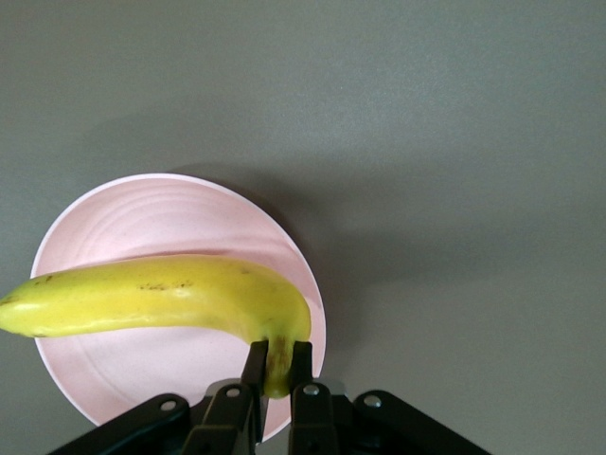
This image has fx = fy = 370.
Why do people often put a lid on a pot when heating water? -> A lid keeps the heat in, so the water boils faster.
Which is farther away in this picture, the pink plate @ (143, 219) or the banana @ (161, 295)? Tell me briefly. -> The pink plate sits farther back.
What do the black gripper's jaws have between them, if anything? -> The end of a banana
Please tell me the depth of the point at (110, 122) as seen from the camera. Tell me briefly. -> Depth: 23.8cm.
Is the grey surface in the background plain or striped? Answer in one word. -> Plain
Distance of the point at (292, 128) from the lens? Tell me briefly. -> Close to 22.8cm.
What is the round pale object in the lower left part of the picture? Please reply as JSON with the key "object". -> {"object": "plate"}
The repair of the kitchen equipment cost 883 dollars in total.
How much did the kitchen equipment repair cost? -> 883 dollars
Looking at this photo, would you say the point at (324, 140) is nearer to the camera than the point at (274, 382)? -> no
